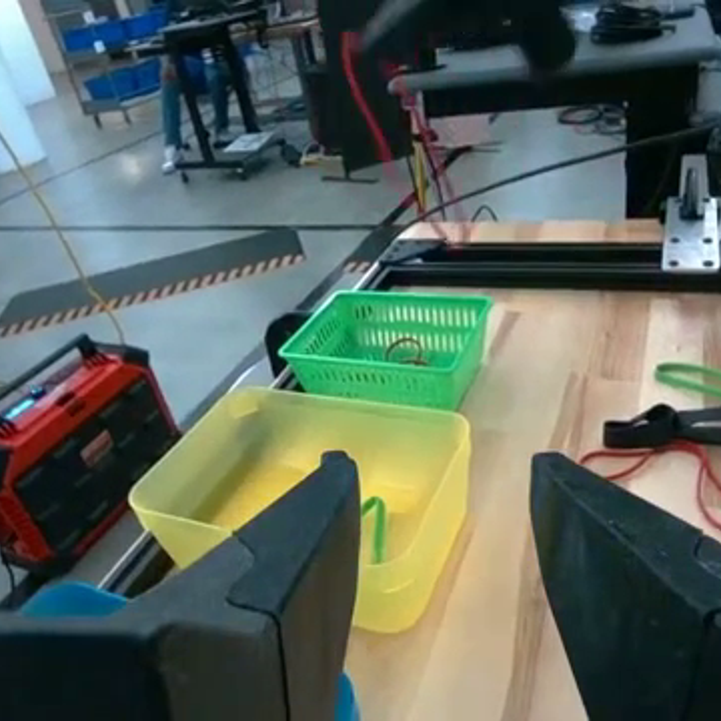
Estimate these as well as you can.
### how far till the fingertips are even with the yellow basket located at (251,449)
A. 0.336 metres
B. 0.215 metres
A. 0.336 metres

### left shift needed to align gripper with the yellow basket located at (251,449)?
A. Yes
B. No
A. Yes

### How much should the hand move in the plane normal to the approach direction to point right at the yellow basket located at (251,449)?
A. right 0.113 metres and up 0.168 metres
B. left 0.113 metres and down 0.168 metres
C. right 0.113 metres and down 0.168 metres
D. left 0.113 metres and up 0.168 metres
B. left 0.113 metres and down 0.168 metres

